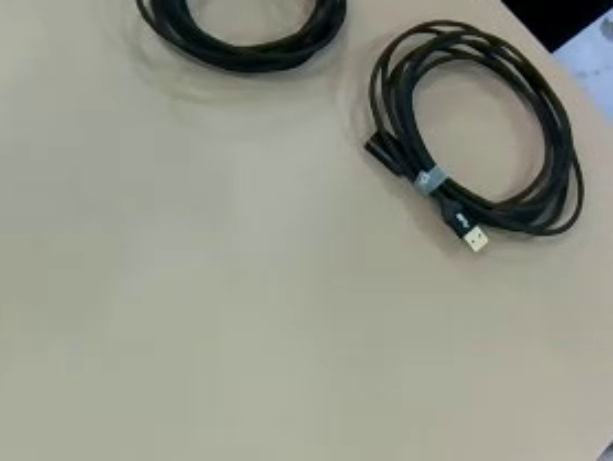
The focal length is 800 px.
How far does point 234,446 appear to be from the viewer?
0.421 m

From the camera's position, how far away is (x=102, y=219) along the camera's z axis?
0.451m

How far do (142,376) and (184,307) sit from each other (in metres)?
0.047

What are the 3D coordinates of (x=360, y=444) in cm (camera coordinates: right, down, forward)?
(3.3, 12.1, 44.2)

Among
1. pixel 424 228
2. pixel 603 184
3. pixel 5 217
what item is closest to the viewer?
pixel 5 217

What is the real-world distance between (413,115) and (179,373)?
0.747 feet

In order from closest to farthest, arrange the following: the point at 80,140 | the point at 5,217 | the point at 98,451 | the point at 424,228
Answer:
1. the point at 98,451
2. the point at 5,217
3. the point at 80,140
4. the point at 424,228

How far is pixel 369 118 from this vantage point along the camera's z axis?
20.90 inches

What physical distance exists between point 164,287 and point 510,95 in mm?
300

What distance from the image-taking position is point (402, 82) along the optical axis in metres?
0.530

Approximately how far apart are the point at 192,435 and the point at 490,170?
27.3 centimetres

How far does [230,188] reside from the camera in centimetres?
48.1

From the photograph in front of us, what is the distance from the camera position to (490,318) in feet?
1.634

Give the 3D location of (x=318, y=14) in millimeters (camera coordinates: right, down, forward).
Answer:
(12, -148, 534)

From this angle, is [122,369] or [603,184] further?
[603,184]

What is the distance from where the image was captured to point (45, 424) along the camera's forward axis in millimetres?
397

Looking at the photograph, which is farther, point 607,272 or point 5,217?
point 607,272

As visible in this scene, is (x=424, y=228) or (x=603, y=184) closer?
(x=424, y=228)

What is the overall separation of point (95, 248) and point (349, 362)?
0.162 metres

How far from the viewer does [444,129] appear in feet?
1.788

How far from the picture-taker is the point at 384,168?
518mm

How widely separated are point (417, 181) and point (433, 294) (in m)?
0.071

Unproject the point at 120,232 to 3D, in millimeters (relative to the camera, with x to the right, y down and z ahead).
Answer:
(-107, 1, 451)
